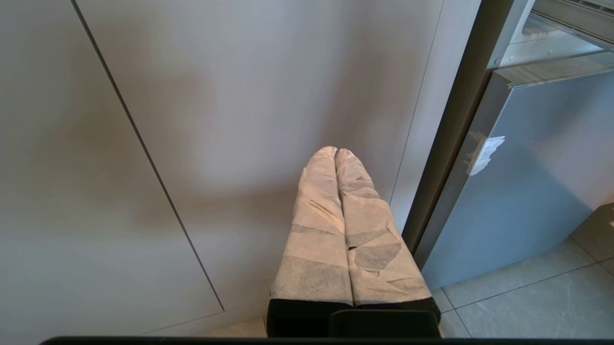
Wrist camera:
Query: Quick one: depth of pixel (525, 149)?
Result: 61.1 centimetres
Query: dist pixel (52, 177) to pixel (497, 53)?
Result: 70.3 centimetres
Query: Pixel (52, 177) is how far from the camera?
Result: 44.1 centimetres
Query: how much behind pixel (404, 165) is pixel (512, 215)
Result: 13.2 centimetres
